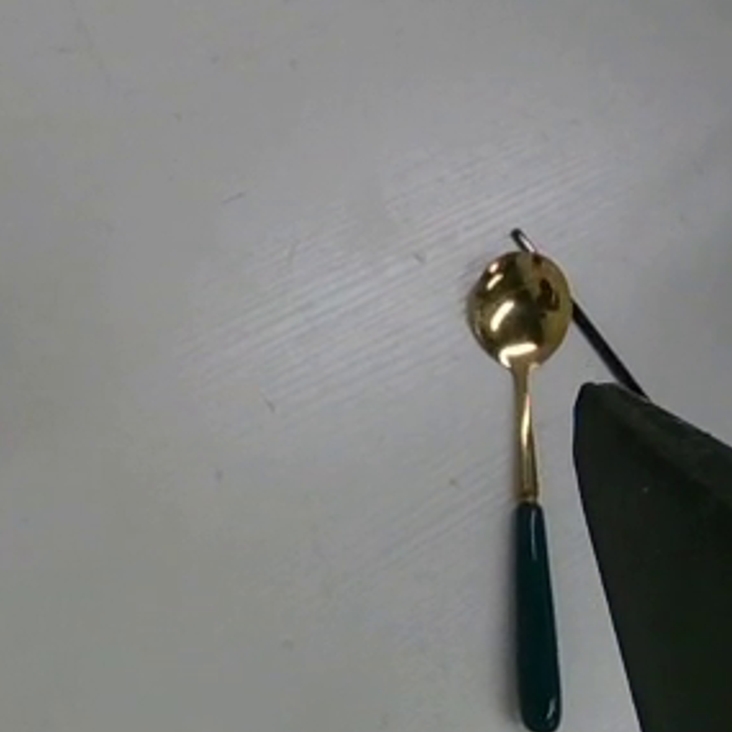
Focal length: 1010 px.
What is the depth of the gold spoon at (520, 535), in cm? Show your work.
Real size ≈ 19.0 cm
Opposite edges: (520, 232), (520, 710)
Apparent size = 710 − 232 = 478 px
Depth = focal length × real size ÷ apparent size = 1010 × 19.0 ÷ 478 = 40.1 cm
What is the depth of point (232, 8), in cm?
44.7
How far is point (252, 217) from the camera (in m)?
0.42
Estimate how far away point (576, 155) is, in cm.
44.1
